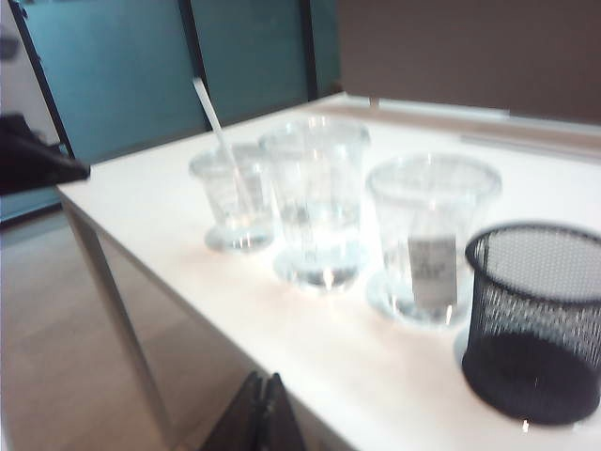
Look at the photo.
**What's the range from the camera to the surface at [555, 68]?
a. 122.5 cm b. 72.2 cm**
b

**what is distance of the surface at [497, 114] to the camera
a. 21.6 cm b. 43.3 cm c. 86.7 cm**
c

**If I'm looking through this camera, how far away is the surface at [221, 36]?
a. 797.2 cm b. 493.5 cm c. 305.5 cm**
c

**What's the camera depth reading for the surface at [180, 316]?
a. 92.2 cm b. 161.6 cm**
b

